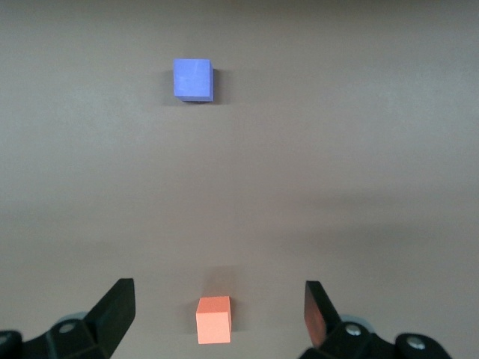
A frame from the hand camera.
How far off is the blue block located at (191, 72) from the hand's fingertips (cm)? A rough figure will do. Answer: 40 cm.
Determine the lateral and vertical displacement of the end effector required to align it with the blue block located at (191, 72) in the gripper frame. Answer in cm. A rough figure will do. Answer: It's 7 cm to the left and 20 cm up in the gripper's frame.
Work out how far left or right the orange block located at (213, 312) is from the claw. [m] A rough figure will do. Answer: My estimate is 0.04 m to the left.
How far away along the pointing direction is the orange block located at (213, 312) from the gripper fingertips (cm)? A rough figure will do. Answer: 36 cm forward.
